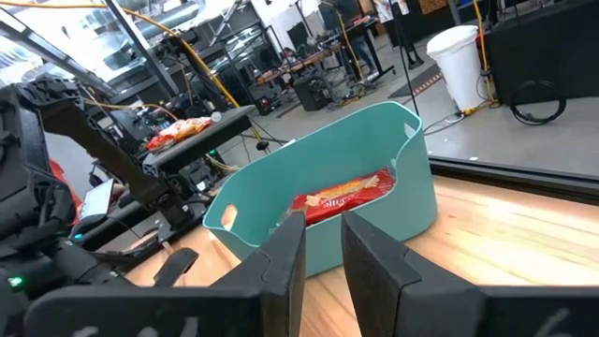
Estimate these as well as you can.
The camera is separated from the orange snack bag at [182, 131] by 1085 mm.
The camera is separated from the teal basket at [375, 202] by 319 mm.
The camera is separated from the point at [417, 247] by 337 mm.
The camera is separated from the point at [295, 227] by 90 mm.
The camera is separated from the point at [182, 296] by 35 mm.
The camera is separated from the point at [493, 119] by 2271 mm.
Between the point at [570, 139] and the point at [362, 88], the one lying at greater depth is the point at [362, 88].
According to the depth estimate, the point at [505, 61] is 1992 mm from the camera.
